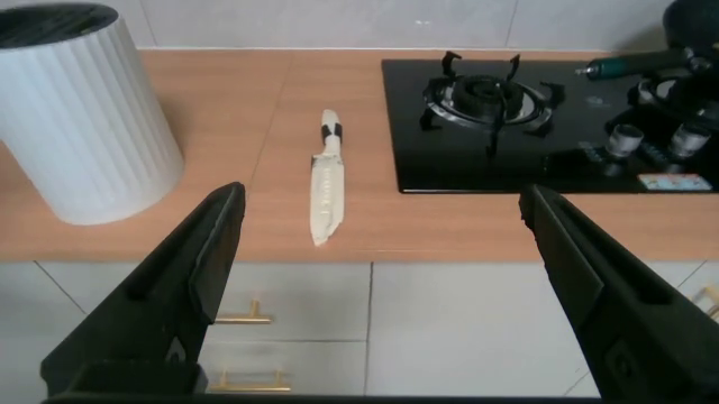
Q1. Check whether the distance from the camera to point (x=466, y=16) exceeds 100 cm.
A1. No

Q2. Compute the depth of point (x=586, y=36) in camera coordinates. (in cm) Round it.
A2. Around 74 cm.

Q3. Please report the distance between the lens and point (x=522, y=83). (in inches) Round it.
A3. Around 24 in.

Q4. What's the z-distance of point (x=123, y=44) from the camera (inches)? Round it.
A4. I'd estimate 14 in.

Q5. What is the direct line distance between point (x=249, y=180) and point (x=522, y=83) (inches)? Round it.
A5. Just about 18 in.

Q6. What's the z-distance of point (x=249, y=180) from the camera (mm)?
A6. I'd say 444 mm.

